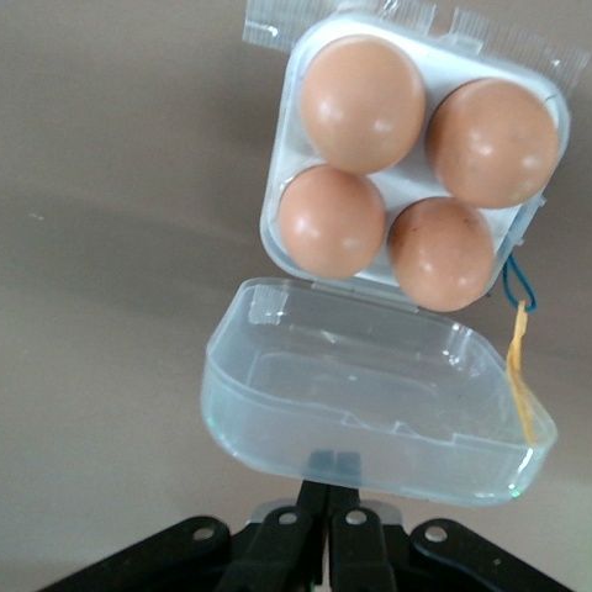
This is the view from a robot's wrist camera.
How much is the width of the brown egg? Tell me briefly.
To grasp the brown egg, the gripper must open about 4.1 centimetres.
